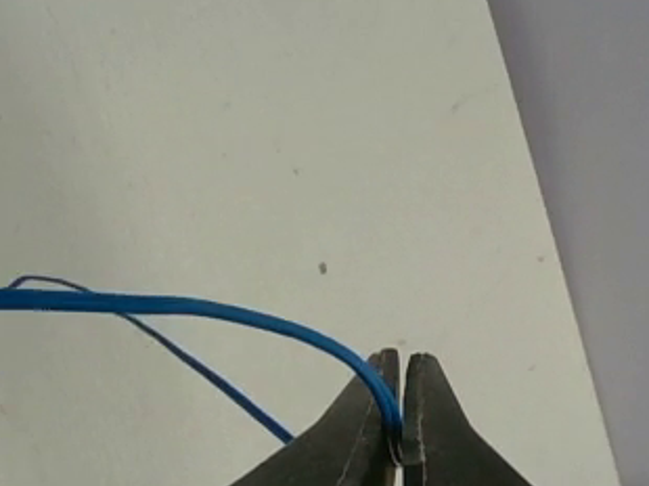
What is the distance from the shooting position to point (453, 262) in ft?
1.753

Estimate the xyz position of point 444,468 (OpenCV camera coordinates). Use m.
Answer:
(0.013, 0.025, 0.090)

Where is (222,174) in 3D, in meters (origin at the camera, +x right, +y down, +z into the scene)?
(-0.051, -0.034, 0.432)

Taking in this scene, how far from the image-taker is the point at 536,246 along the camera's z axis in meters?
0.592

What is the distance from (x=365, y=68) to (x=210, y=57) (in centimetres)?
10.6

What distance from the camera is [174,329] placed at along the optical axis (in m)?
0.404

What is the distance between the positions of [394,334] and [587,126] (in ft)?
0.684

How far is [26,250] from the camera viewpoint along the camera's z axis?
36.7cm

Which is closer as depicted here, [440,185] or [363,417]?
[363,417]

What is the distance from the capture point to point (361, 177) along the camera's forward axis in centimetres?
49.2

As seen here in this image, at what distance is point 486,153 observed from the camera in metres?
0.565

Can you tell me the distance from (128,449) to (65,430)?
0.031 m

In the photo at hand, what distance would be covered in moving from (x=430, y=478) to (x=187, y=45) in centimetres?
36.9

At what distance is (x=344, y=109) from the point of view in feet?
1.603

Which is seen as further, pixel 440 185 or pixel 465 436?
pixel 440 185

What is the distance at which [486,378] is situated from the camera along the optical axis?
543mm

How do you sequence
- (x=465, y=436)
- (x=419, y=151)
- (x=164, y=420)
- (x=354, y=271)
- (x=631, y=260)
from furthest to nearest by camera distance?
(x=631, y=260) → (x=419, y=151) → (x=354, y=271) → (x=164, y=420) → (x=465, y=436)
